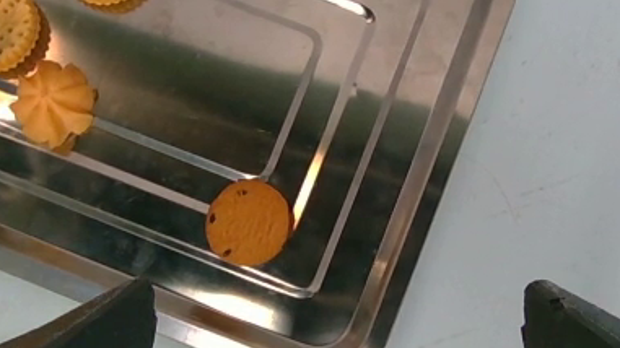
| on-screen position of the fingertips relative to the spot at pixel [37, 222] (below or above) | Below |
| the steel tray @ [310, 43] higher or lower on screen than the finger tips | Higher |
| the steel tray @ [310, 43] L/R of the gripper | Left |
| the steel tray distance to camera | 13.1 inches |
